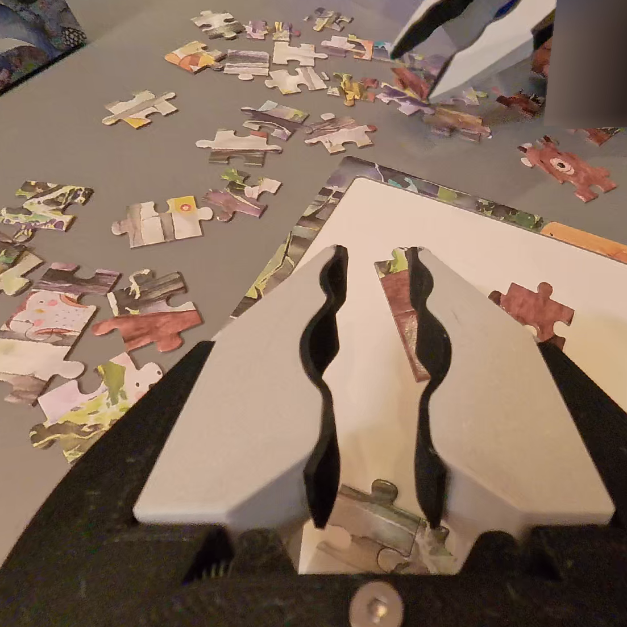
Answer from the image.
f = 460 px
Question: Find the distance between pixel (55, 117) and the camera. Answer in centimeters.
Answer: 30.3

Question: Need depth of pixel (321, 466) from the camera. Answer in centimeters.
Answer: 7.3

Question: Give the depth of pixel (15, 347) relative to the camera. Answer in centimeters.
Answer: 21.1

Question: What depth does the camera see pixel (51, 541) at? Answer in centimeters.
Answer: 6.8

Question: Checking: how far is pixel (36, 524) from my camera right now? Answer in centimeters.
Answer: 7.0

Question: camera to pixel (48, 210) distance pls
Answer in centimeters.
Answer: 25.6

Question: depth from camera for pixel (391, 133)
Answer in centimeters.
Answer: 30.0

